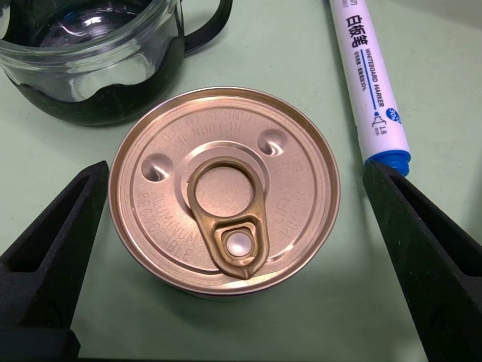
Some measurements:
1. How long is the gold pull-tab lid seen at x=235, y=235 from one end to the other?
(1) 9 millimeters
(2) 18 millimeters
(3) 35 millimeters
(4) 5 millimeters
(3) 35 millimeters
